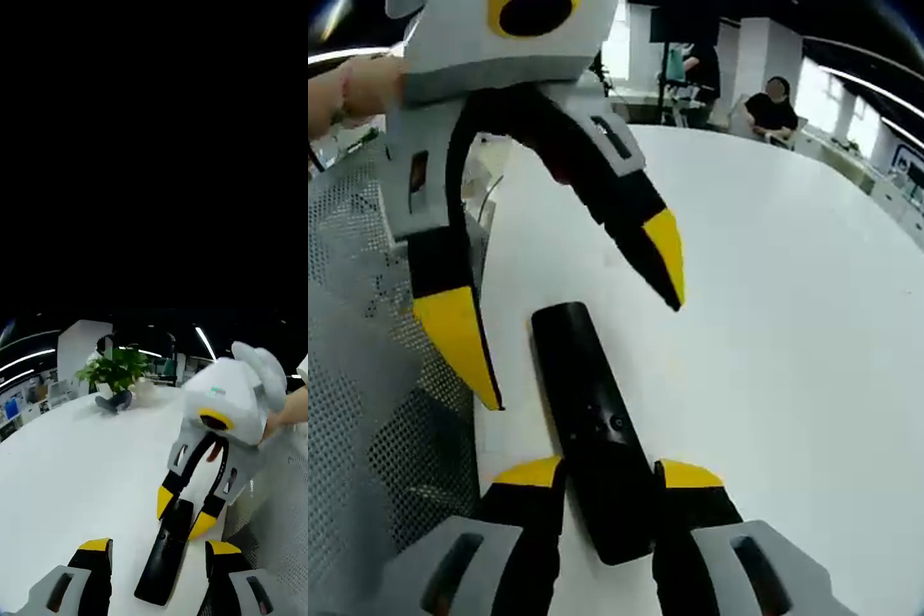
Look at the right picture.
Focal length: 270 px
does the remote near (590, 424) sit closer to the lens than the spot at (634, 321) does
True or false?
True.
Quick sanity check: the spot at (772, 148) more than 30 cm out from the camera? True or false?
True.
